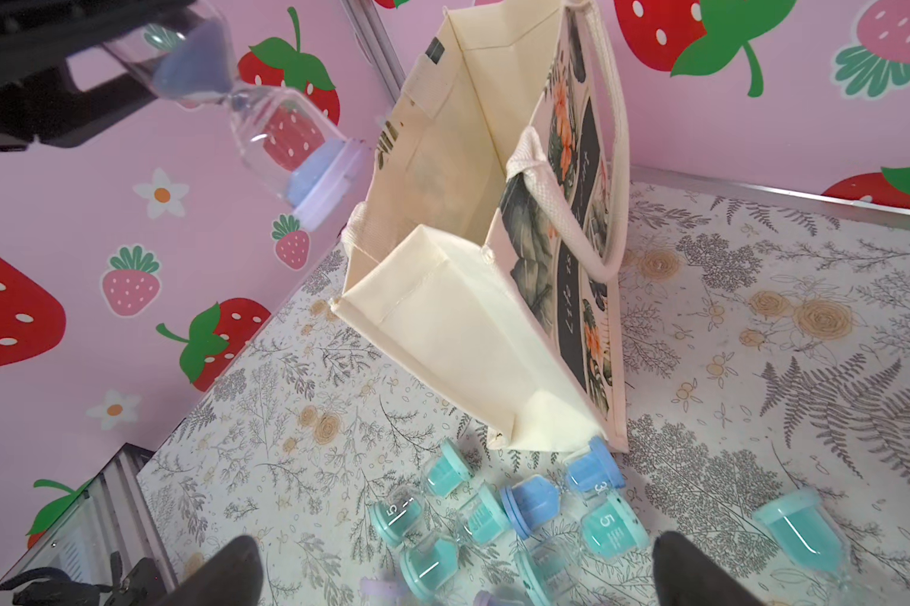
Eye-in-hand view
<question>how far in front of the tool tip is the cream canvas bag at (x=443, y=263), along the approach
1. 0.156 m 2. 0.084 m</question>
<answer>1.</answer>
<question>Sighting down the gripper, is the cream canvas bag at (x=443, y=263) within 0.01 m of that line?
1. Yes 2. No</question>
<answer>2.</answer>
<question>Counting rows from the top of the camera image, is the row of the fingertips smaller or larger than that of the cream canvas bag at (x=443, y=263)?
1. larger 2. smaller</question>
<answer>1.</answer>
